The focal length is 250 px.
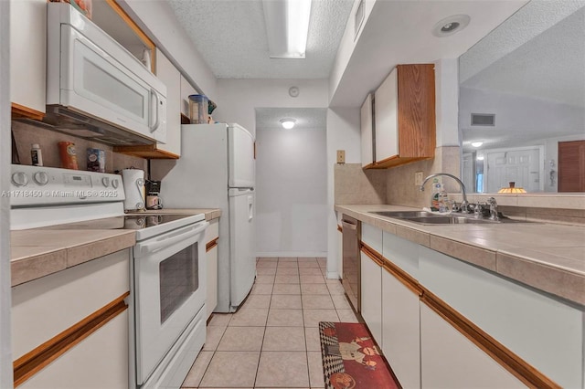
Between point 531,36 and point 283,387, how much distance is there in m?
2.51

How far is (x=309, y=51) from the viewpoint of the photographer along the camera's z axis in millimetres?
2383

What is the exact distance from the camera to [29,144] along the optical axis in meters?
1.12

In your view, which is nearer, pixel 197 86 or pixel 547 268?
pixel 547 268

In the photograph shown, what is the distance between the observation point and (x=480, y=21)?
4.58 ft

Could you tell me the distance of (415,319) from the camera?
1019mm

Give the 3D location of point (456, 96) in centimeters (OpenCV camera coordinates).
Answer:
(120, -72, 185)

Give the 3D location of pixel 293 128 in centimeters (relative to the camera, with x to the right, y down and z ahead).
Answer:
(2, -105, 398)

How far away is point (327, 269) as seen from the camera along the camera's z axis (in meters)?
2.99

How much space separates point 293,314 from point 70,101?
193 centimetres

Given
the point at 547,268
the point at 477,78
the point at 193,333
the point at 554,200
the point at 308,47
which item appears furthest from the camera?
the point at 308,47

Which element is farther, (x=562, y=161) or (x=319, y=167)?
(x=319, y=167)

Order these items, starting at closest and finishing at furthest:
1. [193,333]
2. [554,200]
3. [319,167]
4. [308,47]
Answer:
[554,200]
[193,333]
[308,47]
[319,167]

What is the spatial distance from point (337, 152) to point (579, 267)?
8.39ft

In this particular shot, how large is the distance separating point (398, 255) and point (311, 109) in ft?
7.35

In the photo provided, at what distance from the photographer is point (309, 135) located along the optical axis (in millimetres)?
4004

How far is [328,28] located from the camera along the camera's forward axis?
6.70ft

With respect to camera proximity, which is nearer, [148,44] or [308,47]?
[148,44]

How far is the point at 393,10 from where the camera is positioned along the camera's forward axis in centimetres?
130

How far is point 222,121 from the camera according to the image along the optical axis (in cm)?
294

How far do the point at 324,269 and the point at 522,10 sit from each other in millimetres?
2927

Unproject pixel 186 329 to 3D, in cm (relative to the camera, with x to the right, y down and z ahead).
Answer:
(-58, 74, 138)

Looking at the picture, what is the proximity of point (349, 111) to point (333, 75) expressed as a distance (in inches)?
19.9
